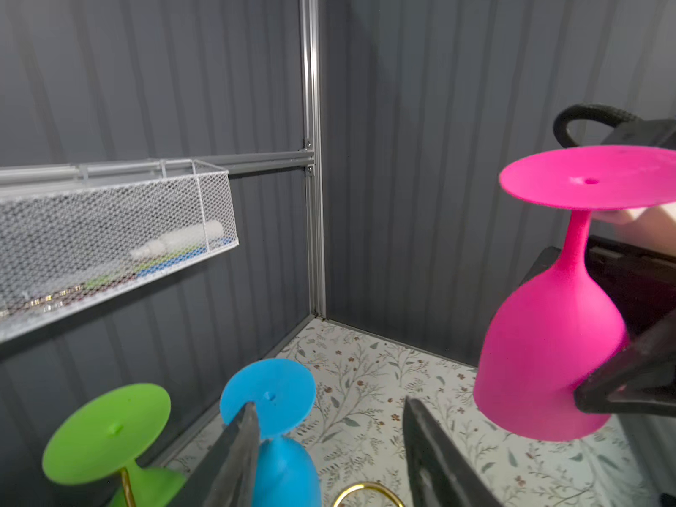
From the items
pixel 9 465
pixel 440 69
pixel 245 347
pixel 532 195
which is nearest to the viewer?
pixel 532 195

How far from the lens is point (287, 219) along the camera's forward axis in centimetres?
75.3

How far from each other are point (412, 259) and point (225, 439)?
0.71 metres

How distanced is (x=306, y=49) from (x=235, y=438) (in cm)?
80.5

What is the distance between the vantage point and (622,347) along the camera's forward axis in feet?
0.53

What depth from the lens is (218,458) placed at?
6.8 centimetres

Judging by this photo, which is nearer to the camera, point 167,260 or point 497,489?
point 167,260

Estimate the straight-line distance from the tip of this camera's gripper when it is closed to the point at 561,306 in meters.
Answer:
0.15

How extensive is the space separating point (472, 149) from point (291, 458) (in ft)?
2.01

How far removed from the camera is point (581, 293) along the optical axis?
0.532ft

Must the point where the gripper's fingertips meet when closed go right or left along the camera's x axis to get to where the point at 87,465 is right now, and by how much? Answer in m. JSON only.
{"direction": "left", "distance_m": 0.161}

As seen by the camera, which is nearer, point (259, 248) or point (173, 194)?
point (173, 194)

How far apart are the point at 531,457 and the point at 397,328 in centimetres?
39.4

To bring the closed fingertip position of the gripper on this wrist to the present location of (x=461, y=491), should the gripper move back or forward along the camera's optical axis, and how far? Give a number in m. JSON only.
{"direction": "back", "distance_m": 0.034}

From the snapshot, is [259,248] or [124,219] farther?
[259,248]

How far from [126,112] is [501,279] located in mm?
760

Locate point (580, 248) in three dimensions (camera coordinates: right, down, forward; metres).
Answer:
(0.129, -0.003, 0.155)

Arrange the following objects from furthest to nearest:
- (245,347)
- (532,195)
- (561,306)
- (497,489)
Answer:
(245,347) → (497,489) → (561,306) → (532,195)

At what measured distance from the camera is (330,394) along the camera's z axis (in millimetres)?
618

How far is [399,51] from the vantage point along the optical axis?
62.0cm

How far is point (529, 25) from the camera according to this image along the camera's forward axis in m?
0.51

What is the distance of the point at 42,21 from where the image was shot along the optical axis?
0.991ft

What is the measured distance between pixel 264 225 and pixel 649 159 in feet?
2.06

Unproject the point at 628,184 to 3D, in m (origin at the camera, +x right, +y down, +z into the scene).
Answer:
(0.129, -0.029, 0.129)

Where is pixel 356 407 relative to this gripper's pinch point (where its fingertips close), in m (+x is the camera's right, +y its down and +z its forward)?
(0.040, 0.247, 0.492)

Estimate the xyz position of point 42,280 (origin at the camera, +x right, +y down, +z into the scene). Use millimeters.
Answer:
(-300, 25, 279)

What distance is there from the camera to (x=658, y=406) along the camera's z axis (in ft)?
0.52
